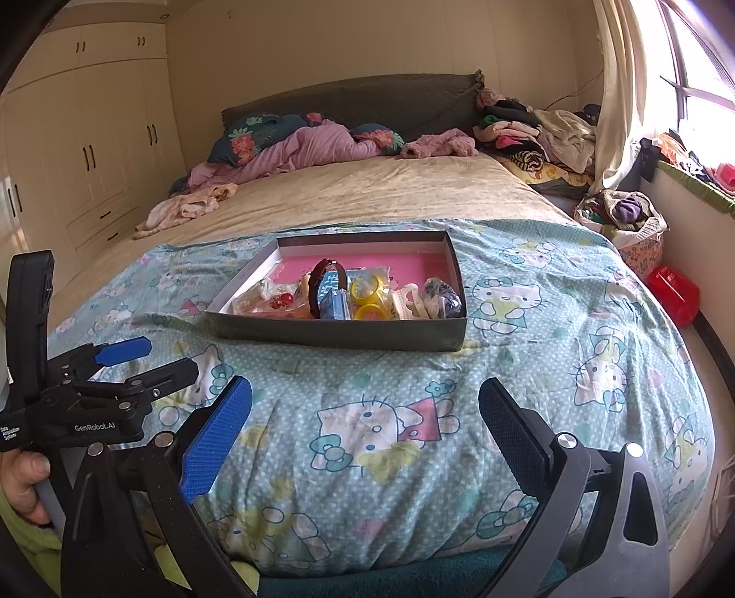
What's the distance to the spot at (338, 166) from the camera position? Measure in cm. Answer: 134.5 centimeters
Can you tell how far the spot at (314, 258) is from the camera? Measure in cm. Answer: 47.9 centimeters
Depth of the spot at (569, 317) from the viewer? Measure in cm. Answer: 28.3 centimeters
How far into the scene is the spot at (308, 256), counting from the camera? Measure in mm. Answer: 485 millimeters
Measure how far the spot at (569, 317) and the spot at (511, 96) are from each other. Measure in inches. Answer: 90.8 inches
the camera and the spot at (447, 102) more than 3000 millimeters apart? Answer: nope
